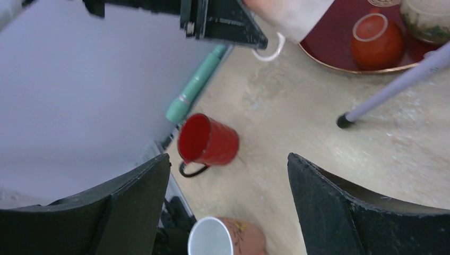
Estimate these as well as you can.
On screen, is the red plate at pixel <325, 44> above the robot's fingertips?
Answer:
yes
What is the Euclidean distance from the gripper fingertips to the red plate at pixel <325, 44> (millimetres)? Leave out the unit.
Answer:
333
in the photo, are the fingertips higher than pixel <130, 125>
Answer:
no
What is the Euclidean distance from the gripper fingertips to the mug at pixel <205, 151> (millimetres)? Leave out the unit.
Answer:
240
